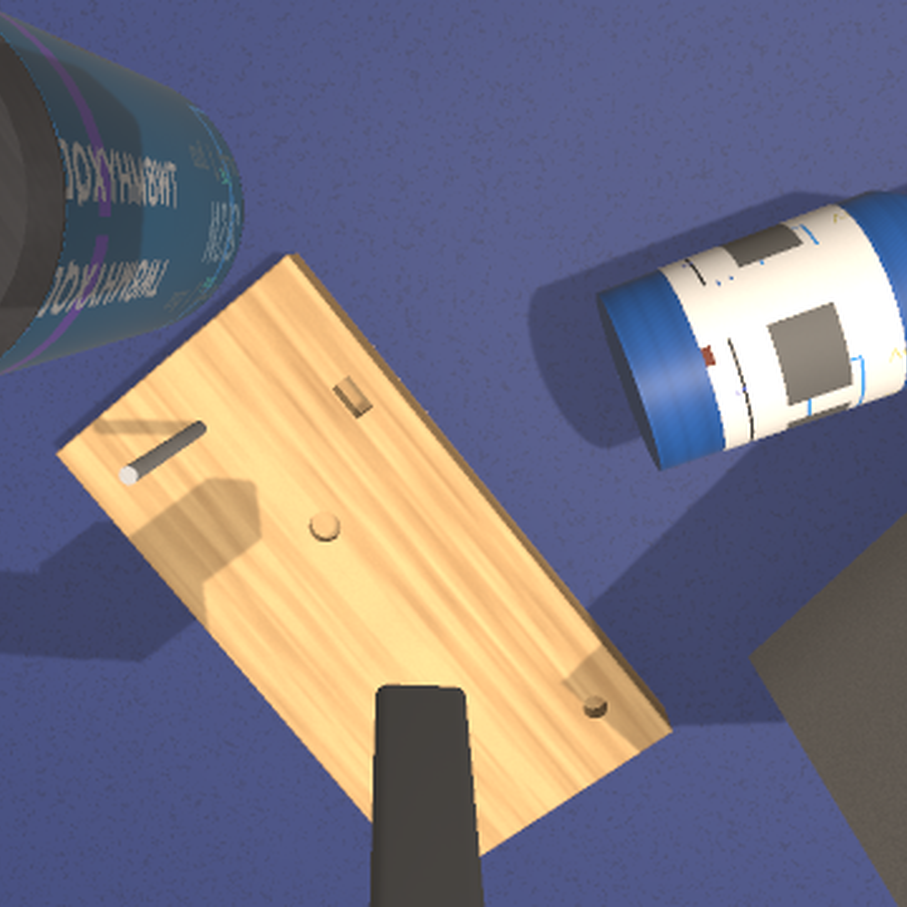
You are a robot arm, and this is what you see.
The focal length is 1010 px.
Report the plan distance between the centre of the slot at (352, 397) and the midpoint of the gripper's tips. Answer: About 1.3in
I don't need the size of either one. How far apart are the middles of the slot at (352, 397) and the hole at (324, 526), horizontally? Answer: About 1.4in
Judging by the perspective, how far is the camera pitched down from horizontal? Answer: About 78°
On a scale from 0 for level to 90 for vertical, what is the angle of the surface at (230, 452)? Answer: About 0°
